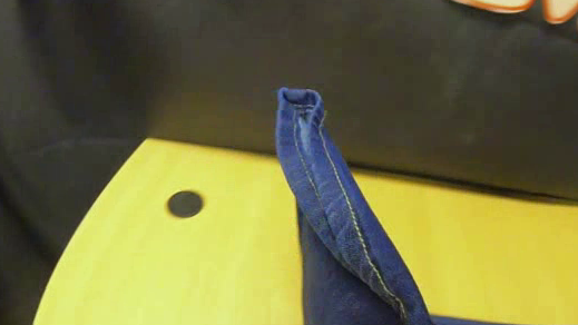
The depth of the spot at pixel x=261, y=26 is 0.42 m.
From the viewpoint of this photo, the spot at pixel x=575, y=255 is 0.41 m away.
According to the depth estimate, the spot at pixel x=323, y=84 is 0.46 m from the camera.
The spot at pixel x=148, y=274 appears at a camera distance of 0.39 m.
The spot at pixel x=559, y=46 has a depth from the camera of 0.34 m.
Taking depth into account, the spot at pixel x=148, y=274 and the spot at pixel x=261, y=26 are 0.36 m apart.
